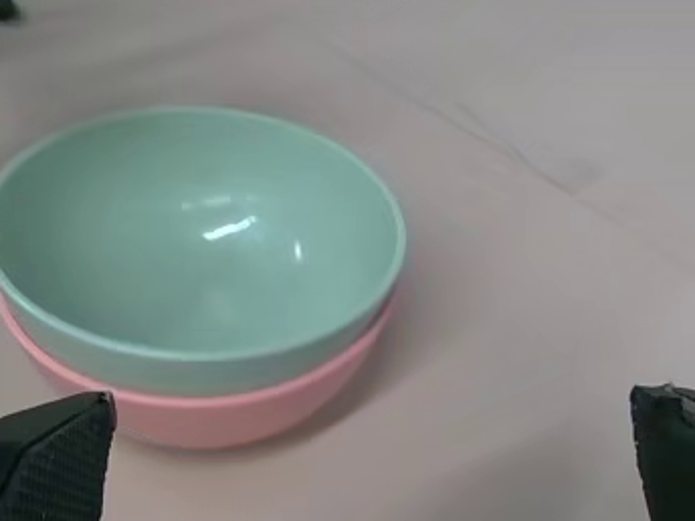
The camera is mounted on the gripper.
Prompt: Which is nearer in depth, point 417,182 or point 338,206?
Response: point 338,206

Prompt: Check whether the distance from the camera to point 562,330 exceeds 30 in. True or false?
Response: false

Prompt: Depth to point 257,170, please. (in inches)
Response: 12.3 in

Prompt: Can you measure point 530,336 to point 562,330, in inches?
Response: 0.6 in

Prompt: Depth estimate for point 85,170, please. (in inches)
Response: 11.4 in

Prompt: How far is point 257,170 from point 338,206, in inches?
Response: 1.4 in

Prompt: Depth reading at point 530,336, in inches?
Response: 13.2 in

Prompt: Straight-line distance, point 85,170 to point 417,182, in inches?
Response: 6.7 in

